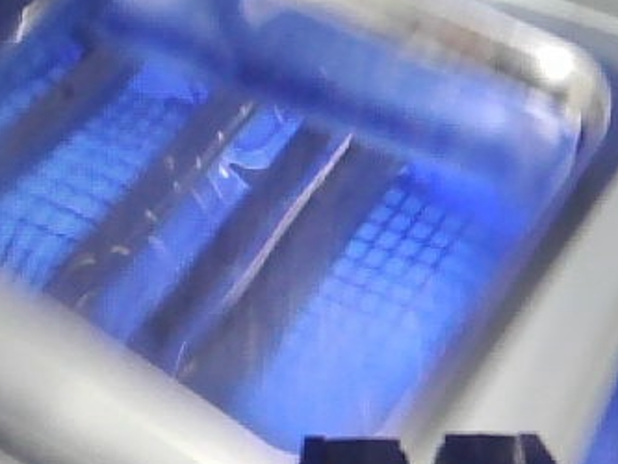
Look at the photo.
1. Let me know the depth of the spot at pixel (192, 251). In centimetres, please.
around 31.8 cm
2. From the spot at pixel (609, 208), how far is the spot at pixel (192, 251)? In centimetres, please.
around 13.9 cm
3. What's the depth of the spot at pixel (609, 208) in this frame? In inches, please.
around 11.2 in
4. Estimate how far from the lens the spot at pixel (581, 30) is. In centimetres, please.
around 31.8 cm
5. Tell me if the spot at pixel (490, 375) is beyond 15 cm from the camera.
yes
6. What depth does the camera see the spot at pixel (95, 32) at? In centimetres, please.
around 36.9 cm
